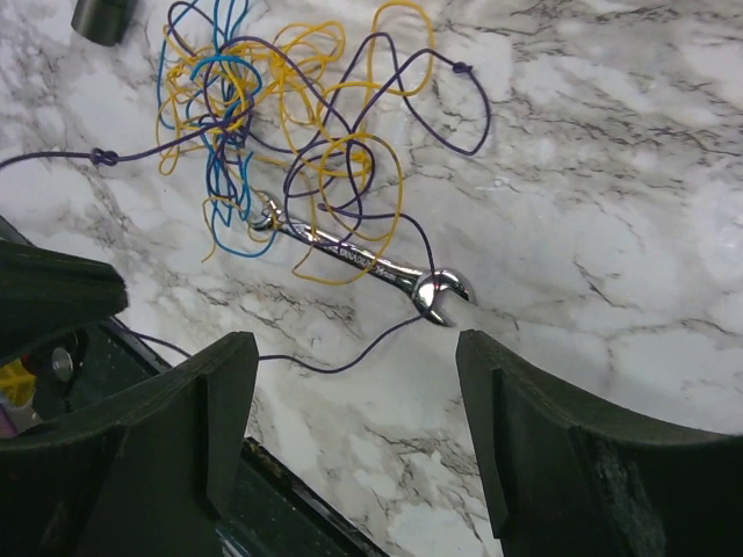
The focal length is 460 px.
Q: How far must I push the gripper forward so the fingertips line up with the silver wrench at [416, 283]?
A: 71 millimeters forward.
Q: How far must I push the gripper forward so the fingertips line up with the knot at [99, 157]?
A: 222 millimeters forward.
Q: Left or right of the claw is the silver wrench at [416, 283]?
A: Hmm, right.
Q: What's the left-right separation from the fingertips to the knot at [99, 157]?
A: Something like 207 millimeters left.
